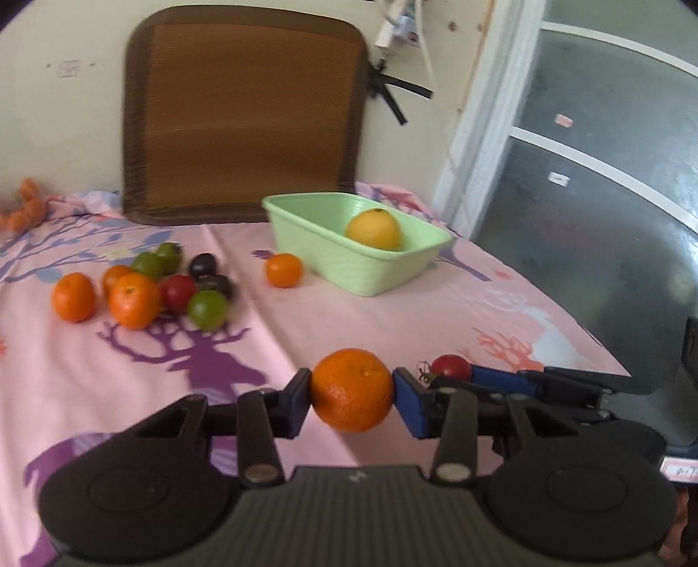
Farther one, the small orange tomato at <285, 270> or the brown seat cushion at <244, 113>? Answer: The brown seat cushion.
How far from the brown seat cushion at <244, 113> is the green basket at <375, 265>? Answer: My estimate is 33.3 cm.
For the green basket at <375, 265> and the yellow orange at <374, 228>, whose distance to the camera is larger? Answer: The yellow orange is deeper.
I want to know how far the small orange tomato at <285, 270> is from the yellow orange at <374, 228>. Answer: Roughly 12.0 cm.
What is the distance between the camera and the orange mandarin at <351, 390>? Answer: About 12.7 cm from the camera.
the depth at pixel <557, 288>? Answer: It's 54.1 cm away.
